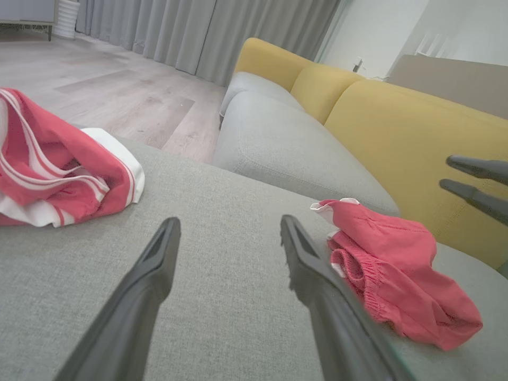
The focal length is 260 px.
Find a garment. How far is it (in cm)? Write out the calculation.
Location: (383, 245)
Edges: (342, 199), (456, 346)
Size in pixels = √((456 − 342)² + (346 − 199)²) = 186 px
Actual size ≈ 19.5 cm
Distance from the camera = focal length × actual size / size in pixels = 260 × 19.5 / 186 = 27.3 cm
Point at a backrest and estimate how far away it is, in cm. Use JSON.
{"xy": [401, 127], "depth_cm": 96.6}
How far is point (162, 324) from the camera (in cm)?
20.1
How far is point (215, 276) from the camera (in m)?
0.252
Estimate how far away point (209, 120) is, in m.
2.046
